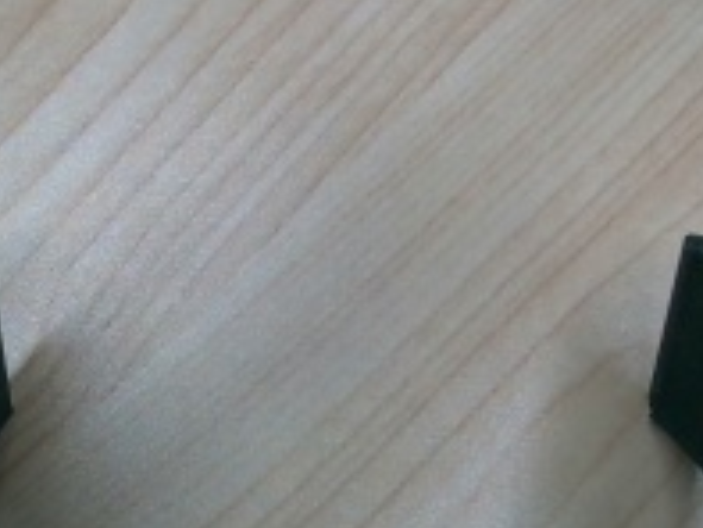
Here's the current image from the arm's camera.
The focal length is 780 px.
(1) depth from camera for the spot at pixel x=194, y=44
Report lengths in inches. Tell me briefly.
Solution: The spot at pixel x=194, y=44 is at a depth of 4.8 in.
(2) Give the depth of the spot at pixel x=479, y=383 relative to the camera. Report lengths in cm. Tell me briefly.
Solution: In camera coordinates, the spot at pixel x=479, y=383 has a depth of 10.2 cm.
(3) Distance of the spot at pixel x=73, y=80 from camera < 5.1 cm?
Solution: nope
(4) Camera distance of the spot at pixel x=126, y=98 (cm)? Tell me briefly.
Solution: The estimated depth of the spot at pixel x=126, y=98 from the camera is 11.6 cm.
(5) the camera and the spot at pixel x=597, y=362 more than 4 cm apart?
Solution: yep
